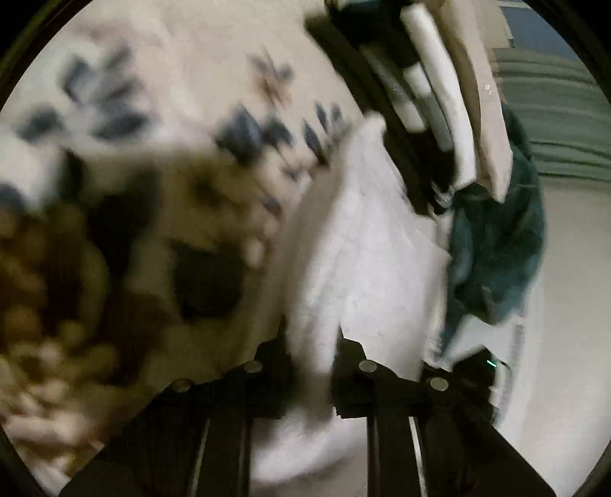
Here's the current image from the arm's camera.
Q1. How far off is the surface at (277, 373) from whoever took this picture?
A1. 79 mm.

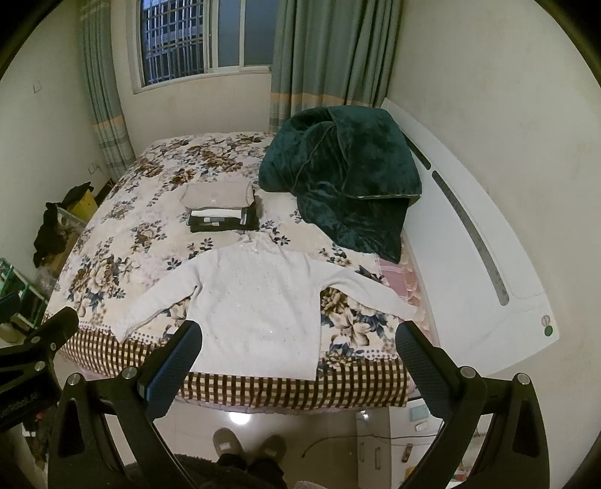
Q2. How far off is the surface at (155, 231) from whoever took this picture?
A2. 897 mm.

